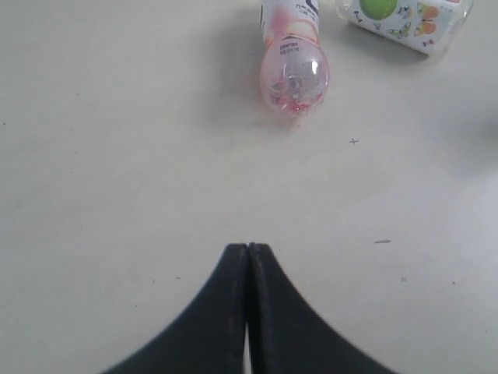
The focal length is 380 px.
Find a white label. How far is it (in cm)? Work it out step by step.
Pixel: (284, 17)
Edges: (261, 22), (318, 22)
Apparent span = 318 - 261 = 57 px
True span ≈ 6.0 cm
Depth = focal length · true span / apparent span = 380 · 6.0 / 57 = 40.0 cm
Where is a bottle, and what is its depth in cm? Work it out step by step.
Pixel: (294, 66)
Edges: (262, 60), (326, 60)
Apparent span = 326 - 262 = 64 px
True span ≈ 5.9 cm
Depth = focal length · true span / apparent span = 380 · 5.9 / 64 = 35.0 cm
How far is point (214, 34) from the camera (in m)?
0.46
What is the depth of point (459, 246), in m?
0.31
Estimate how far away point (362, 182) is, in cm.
34.5
